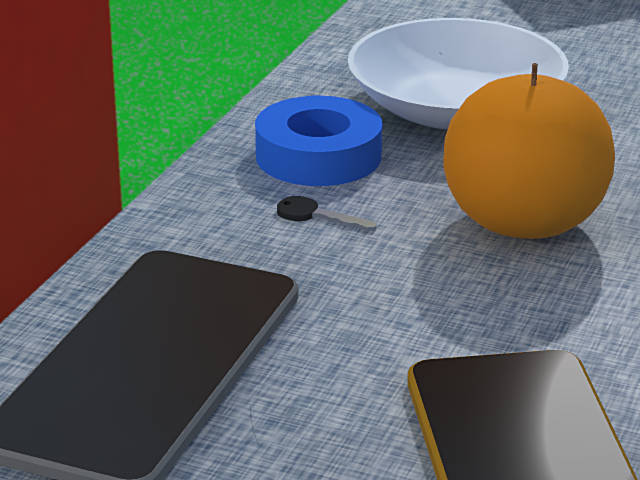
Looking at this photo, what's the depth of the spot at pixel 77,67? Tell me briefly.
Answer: I'd say 2.378m.
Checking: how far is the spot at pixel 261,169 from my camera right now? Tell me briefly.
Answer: 0.877m.
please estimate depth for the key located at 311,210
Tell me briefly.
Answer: Around 0.834m.
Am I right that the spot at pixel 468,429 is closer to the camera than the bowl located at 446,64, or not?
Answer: yes
